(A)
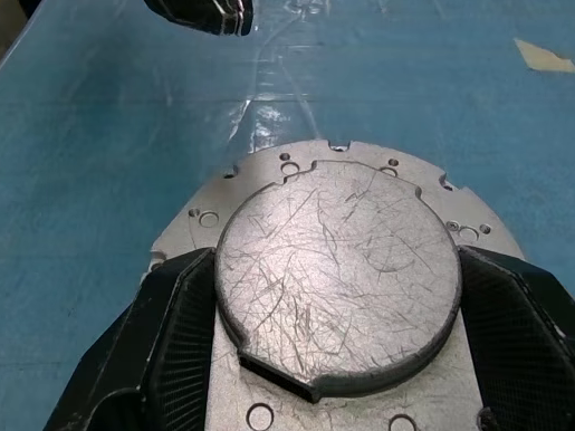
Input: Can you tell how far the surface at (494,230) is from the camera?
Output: About 0.110 m
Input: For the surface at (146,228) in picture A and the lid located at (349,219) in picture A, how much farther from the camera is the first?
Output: About 0.058 m
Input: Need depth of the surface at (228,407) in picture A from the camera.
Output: About 0.081 m
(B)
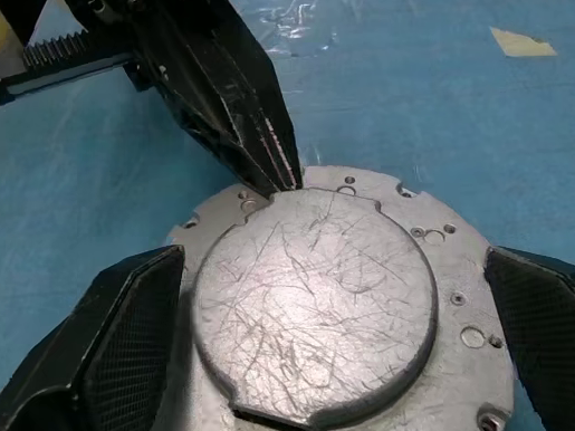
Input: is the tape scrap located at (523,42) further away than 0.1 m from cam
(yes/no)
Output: Yes
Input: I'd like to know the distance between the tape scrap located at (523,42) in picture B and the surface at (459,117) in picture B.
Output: About 0.074 m
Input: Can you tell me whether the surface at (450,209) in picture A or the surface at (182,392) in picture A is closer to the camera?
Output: The surface at (182,392) in picture A
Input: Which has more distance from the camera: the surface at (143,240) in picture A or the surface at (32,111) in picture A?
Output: The surface at (32,111) in picture A
